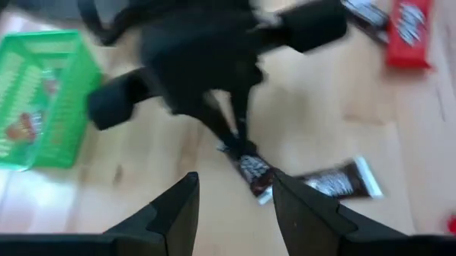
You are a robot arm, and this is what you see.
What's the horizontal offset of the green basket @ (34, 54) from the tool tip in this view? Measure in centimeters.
The left-right offset of the green basket with respect to the end effector is 22.7 cm left.
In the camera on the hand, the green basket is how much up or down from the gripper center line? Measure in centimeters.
The gripper-frame vertical offset from the gripper line to the green basket comes out to 5.1 cm up.
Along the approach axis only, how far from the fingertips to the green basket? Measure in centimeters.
The approach-axis offset between the TCP and the green basket is 21.5 cm.
